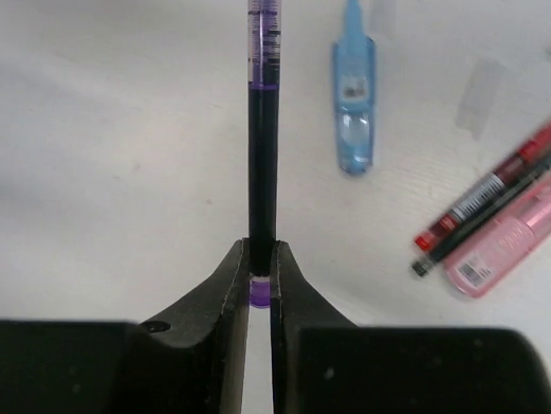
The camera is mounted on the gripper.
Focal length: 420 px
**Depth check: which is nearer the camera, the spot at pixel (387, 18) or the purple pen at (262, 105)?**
purple pen at (262, 105)

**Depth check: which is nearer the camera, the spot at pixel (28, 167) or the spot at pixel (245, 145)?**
spot at pixel (245, 145)

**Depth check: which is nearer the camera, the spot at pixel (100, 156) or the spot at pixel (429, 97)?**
spot at pixel (429, 97)

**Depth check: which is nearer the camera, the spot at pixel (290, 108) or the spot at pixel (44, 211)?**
spot at pixel (290, 108)

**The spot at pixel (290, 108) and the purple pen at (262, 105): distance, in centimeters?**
15.5

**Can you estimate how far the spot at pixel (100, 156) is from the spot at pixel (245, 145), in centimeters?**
12.2

